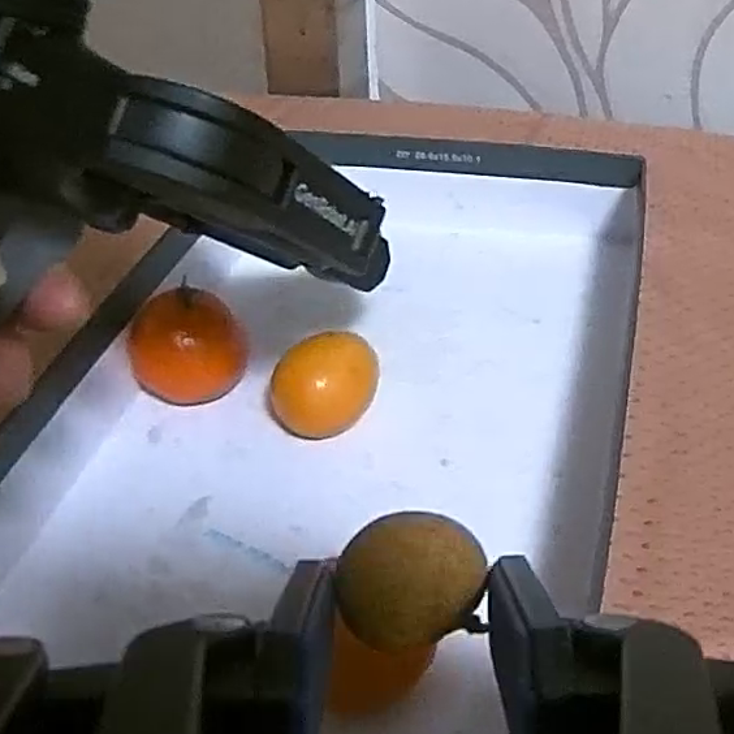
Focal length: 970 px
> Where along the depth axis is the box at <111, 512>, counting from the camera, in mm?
290 mm or so.
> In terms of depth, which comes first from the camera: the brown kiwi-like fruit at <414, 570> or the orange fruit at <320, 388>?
The closer one is the brown kiwi-like fruit.
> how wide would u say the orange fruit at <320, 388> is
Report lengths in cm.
3.7 cm, roughly.
